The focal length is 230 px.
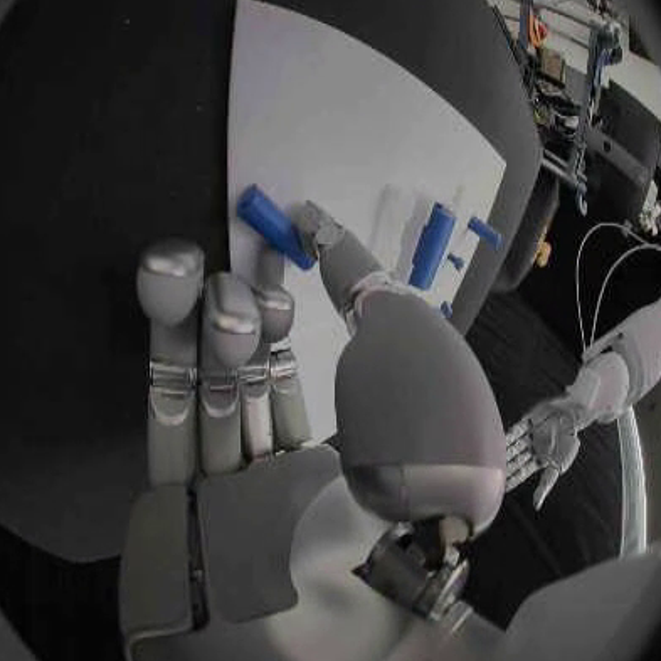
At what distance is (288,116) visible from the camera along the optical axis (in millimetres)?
89

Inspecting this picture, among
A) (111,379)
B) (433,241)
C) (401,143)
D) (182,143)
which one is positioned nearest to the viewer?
(182,143)

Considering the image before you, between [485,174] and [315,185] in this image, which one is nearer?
[315,185]

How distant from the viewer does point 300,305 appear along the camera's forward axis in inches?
6.32

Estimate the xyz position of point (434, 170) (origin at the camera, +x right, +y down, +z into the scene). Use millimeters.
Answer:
(93, -110, 169)

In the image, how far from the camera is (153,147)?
65 millimetres

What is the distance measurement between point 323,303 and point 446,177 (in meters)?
0.154

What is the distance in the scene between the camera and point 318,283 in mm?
161

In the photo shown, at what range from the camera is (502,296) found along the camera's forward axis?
245.1cm

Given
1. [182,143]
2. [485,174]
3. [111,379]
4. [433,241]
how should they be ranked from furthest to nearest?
[485,174], [433,241], [111,379], [182,143]

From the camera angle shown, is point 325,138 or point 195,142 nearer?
point 195,142

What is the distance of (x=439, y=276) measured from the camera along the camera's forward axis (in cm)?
27.7

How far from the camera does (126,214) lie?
0.231 feet

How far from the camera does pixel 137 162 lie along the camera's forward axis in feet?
0.207

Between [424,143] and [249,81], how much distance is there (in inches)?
5.37

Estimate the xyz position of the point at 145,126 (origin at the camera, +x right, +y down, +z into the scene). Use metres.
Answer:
(-0.075, -0.067, 0.058)

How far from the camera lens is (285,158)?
10.0 centimetres

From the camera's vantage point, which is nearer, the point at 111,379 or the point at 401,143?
the point at 111,379

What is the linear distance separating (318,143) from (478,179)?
23.2cm

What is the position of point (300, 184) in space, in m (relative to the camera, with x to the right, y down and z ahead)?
(-0.016, -0.064, 0.113)

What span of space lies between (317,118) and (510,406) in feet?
6.204

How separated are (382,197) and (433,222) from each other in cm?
5.0
